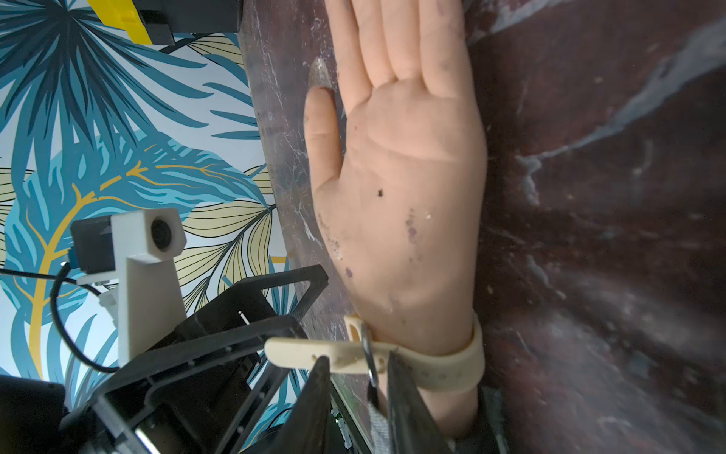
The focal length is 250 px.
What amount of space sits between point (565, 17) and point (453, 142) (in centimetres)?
3.8

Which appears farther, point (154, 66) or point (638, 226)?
point (154, 66)

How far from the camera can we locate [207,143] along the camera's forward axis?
540 mm

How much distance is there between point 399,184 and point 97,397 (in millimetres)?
143

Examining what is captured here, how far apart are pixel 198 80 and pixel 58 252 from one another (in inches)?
15.38

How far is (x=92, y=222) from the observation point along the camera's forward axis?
0.15m

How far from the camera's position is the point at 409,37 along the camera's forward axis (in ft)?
0.28

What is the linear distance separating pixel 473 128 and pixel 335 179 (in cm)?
6.8

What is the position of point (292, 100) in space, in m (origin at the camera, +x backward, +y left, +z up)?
(-0.281, 0.071, 0.126)

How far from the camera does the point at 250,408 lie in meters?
0.12

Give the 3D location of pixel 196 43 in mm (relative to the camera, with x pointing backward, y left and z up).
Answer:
(-514, 324, 338)

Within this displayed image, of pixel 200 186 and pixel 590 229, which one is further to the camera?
pixel 200 186

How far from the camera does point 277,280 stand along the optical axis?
0.699ft

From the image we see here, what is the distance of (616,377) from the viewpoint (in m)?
0.07

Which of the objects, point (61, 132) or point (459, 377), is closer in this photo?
point (459, 377)

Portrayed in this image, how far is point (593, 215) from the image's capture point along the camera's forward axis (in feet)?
0.23

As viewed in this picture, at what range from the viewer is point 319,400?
0.07 meters
